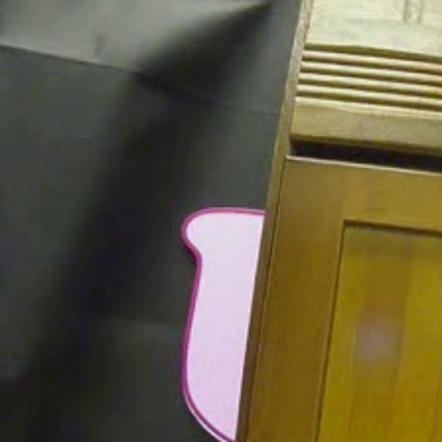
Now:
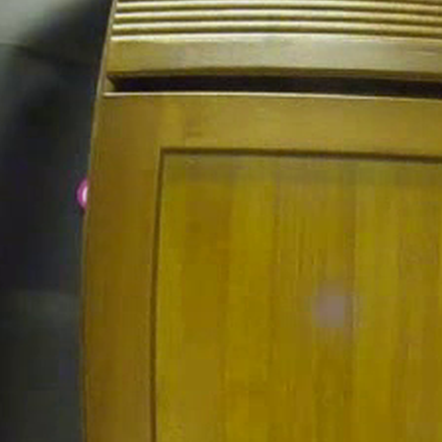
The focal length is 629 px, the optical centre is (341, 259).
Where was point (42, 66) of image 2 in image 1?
[158, 95]
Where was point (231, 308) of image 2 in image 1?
[400, 384]
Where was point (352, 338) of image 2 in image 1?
out of view
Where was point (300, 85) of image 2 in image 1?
out of view
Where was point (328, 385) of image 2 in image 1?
out of view
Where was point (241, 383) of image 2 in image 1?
out of view
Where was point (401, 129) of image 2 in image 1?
out of view
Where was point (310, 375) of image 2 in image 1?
out of view
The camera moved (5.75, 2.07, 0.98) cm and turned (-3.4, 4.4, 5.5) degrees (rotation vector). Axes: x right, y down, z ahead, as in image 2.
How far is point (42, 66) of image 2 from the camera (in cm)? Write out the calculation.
Match in image 1: (158, 95)
Lens distortion: too large to triangulate
Depth by eye ≈ 57.3 cm
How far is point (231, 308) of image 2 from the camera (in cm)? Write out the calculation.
Match in image 1: (400, 384)
Lens distortion: too large to triangulate
Depth by eye ≈ 27.0 cm
